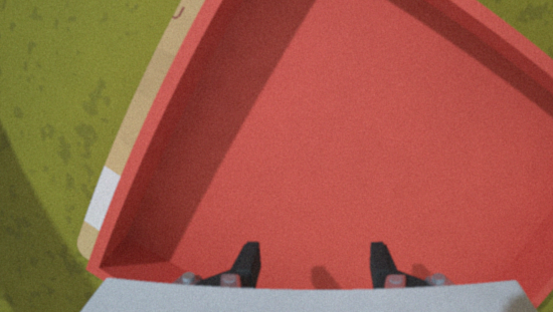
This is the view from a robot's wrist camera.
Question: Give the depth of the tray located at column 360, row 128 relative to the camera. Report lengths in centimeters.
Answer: About 20.2cm.

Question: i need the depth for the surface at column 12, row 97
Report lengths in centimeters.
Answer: About 22.5cm.

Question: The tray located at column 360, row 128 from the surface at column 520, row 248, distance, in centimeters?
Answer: About 11.5cm.

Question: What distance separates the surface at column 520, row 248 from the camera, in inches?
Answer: About 8.3in.

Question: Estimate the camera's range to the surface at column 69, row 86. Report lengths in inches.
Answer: About 8.6in.

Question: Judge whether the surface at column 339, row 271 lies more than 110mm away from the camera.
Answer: Yes.

